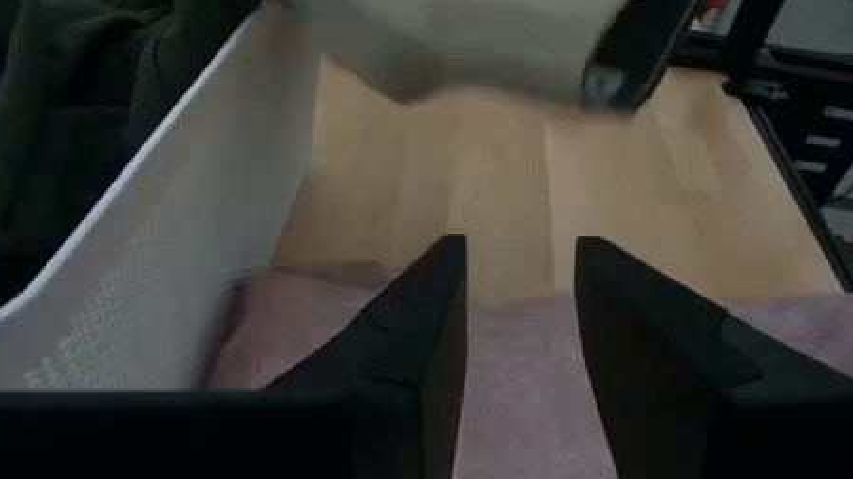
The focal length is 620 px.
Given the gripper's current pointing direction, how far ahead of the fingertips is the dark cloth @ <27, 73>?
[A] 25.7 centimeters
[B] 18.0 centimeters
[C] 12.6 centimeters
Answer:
B
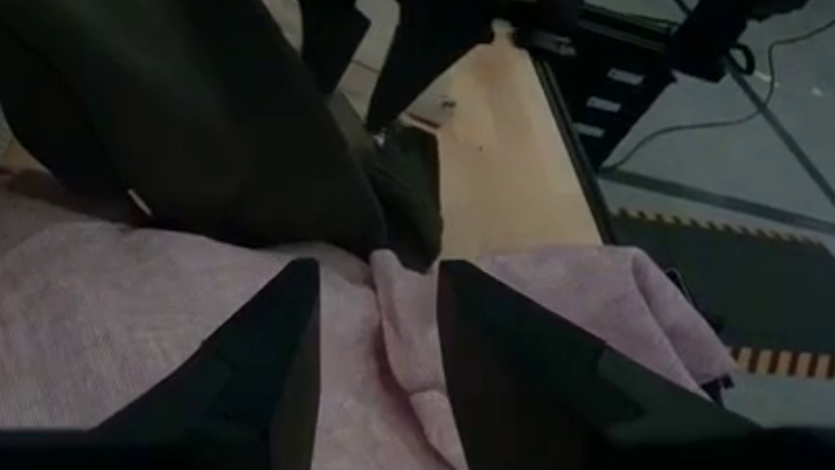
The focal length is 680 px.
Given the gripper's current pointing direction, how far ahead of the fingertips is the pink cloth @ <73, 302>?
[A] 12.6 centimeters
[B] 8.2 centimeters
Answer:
A
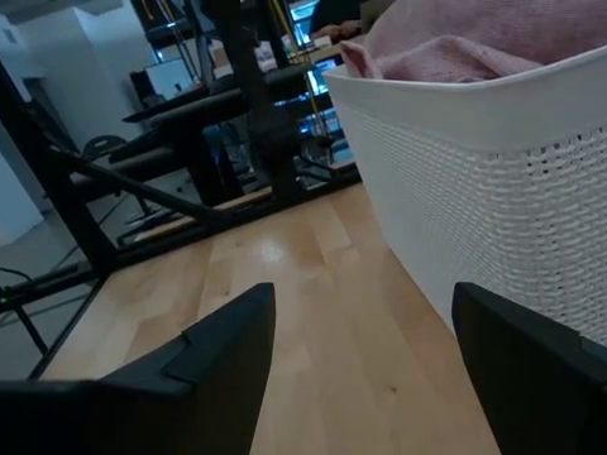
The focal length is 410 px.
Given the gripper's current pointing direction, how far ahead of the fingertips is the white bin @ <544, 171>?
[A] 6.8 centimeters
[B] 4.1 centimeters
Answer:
A
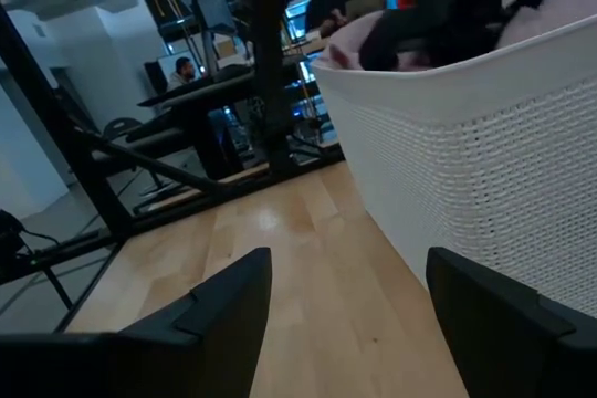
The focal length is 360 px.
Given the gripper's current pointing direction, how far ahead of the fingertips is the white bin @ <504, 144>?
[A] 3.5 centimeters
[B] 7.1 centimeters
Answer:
B
